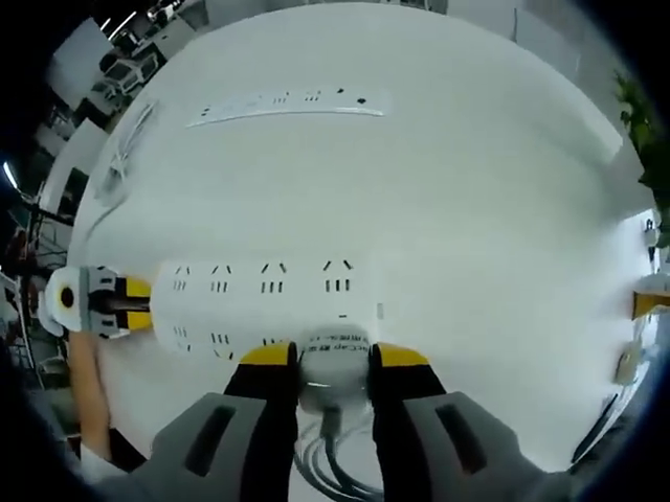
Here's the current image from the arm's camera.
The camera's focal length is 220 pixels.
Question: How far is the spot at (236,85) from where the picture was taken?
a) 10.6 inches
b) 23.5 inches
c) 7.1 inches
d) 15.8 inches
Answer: a

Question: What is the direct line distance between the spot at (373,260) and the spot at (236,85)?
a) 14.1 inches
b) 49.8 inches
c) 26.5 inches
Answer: a

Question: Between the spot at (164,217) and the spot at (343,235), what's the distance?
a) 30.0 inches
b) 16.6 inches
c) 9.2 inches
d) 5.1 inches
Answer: c

